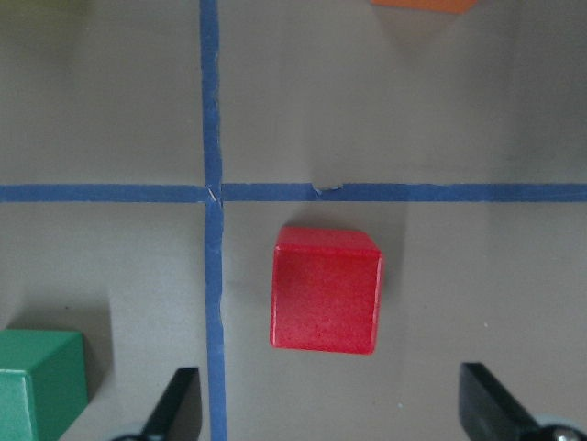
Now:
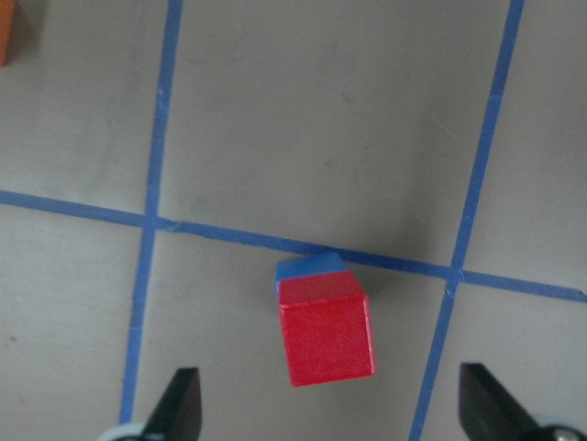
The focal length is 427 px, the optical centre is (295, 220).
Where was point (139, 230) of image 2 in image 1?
out of view
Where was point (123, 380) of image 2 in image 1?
out of view
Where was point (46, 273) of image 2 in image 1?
[525, 285]
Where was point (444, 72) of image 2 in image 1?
out of view
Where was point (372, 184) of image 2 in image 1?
out of view
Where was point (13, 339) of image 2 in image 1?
hidden
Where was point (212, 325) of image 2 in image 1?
out of view
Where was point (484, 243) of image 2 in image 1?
out of view
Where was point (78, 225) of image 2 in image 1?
[569, 213]
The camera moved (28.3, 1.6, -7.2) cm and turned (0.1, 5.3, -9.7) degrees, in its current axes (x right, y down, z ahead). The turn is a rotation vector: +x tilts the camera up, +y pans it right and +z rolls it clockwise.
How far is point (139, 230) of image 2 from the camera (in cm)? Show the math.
Match in image 1: out of view, so can't triangulate
Depth ≈ 31.5 cm
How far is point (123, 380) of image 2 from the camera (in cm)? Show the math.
Match in image 1: out of view, so can't triangulate
Depth ≈ 33.4 cm
